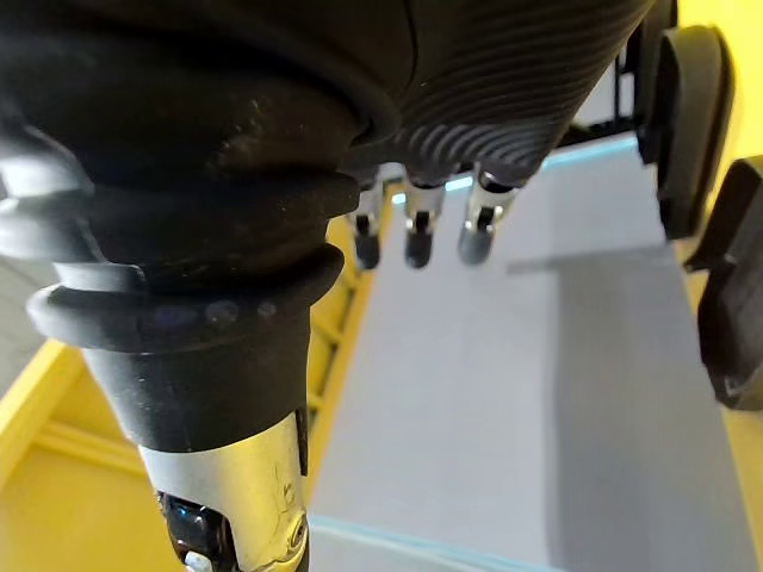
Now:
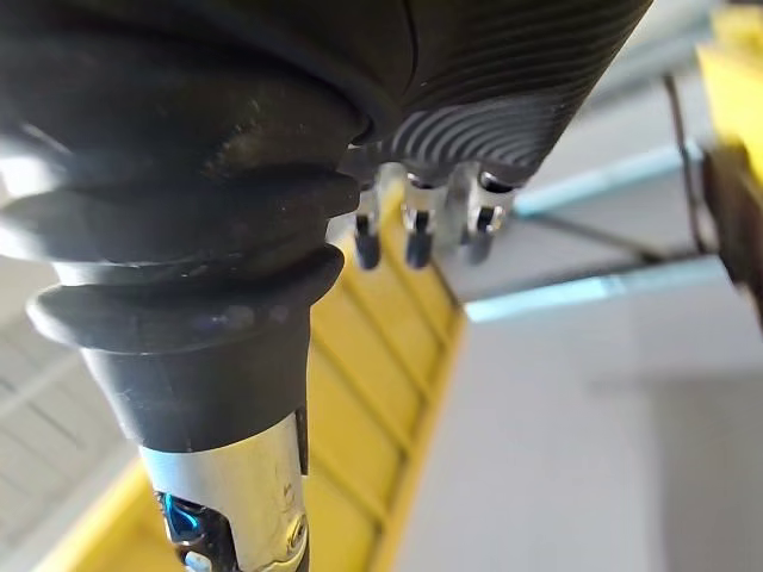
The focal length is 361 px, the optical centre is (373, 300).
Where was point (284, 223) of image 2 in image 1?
on the gripper
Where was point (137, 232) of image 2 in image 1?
on the gripper
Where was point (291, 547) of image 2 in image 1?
on the gripper
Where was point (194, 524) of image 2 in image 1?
on the gripper
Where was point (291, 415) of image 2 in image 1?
on the gripper
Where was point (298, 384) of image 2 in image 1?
on the gripper
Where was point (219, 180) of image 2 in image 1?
on the gripper
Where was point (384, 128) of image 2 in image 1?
on the gripper
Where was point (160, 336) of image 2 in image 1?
on the gripper
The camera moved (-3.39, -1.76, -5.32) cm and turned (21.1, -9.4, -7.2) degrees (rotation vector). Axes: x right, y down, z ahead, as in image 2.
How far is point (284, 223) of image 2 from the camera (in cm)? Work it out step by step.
Match in image 1: it moves with the camera, so can't triangulate
Estimated depth: about 5.2 cm
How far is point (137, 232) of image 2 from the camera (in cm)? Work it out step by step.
Match in image 1: it moves with the camera, so can't triangulate
Estimated depth: about 4.2 cm
